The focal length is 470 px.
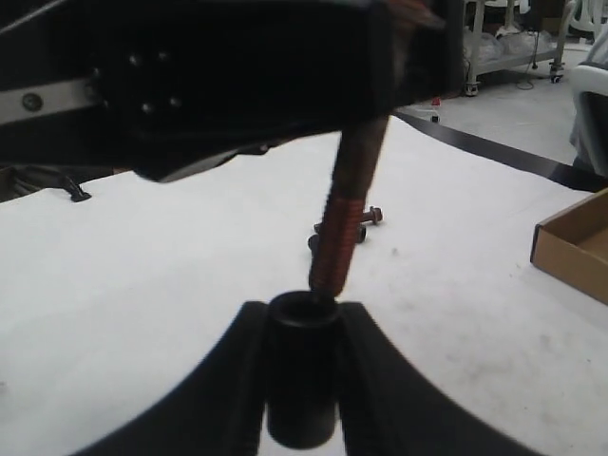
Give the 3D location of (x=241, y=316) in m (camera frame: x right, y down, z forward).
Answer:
(-0.014, 0.025, 0.105)

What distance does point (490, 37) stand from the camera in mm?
3466

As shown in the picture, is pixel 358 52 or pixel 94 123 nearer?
pixel 358 52

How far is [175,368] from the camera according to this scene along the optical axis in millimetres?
345

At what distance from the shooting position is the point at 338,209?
10.5 cm

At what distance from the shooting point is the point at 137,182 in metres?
0.642

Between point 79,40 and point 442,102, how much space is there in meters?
3.454

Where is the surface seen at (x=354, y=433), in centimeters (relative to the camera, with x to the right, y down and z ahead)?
(1.0, 4.5, 9.2)

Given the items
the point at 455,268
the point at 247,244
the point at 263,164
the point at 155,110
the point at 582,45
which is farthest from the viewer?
the point at 582,45

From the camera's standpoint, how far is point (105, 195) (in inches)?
24.12

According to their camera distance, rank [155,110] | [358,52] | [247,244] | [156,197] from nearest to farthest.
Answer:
[358,52] → [155,110] → [247,244] → [156,197]

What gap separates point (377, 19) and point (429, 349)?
1.001ft

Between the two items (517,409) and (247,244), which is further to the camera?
(247,244)

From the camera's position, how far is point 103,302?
0.417 m

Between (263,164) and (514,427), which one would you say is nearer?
(514,427)

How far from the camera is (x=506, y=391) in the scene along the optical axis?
0.309 m

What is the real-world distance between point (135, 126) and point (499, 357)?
12.18 inches

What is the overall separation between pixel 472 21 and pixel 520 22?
0.881m

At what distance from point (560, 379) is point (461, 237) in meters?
0.182

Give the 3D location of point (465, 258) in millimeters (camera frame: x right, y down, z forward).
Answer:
(151, 49, 440)

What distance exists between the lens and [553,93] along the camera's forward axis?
10.869 feet

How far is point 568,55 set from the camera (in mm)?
3853

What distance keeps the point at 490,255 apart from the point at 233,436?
424 millimetres
